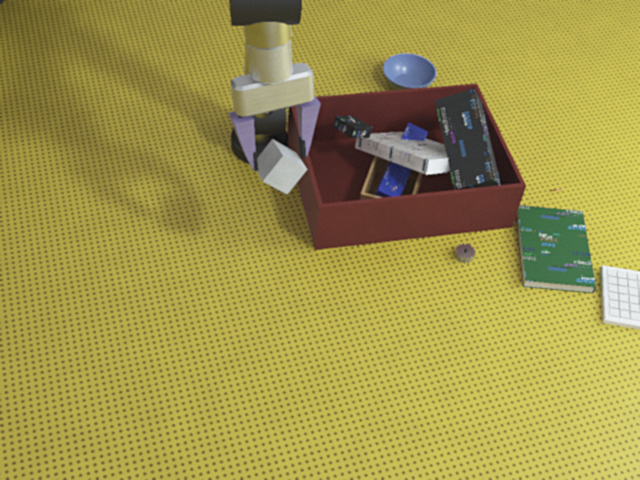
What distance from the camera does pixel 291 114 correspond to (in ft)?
5.94

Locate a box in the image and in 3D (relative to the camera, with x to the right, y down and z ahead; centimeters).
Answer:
(352, 127), at (6.4, -22.0, 177.0)

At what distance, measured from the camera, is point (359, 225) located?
1.69 meters

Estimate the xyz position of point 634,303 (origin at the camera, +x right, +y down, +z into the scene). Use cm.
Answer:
(58.1, 11.7, 167.0)

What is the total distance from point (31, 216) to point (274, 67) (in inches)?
25.99

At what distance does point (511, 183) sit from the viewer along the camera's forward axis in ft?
5.75

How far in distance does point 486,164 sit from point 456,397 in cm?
44.3

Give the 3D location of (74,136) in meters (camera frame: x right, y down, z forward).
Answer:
(-0.510, -0.215, 1.876)

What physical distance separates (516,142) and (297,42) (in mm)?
570

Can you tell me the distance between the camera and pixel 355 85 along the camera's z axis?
6.710ft

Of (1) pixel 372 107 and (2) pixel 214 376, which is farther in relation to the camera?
(1) pixel 372 107

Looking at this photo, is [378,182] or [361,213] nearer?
[361,213]

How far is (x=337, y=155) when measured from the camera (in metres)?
1.89

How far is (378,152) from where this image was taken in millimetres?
1780

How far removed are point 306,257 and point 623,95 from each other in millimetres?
899

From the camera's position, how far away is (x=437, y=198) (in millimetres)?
1678

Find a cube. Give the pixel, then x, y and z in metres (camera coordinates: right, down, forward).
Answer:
(280, 166), at (-0.063, -0.117, 1.444)

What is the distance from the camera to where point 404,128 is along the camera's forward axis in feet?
6.36

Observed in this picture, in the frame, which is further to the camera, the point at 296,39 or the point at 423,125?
the point at 296,39
